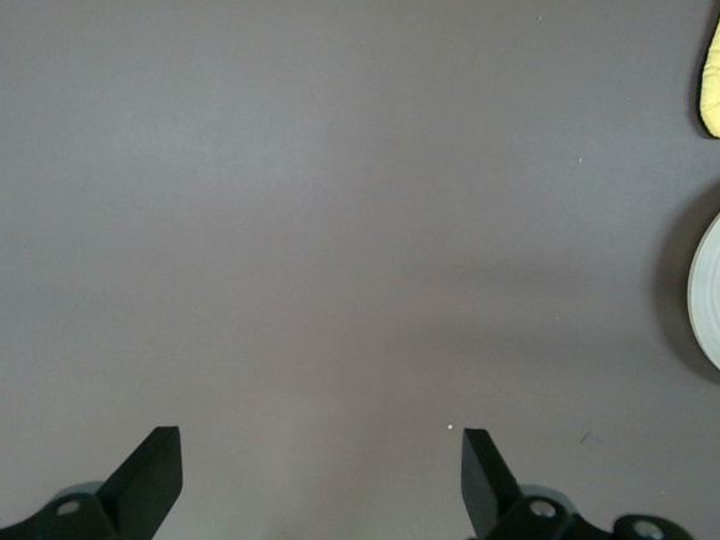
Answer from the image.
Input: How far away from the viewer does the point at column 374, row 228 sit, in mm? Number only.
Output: 629
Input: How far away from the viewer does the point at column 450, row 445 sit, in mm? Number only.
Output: 672
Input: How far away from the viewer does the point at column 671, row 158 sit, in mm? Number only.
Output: 608
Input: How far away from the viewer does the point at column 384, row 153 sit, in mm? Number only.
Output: 615
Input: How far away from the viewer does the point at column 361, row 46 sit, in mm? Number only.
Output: 597
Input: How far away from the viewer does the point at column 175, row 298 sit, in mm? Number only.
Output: 651
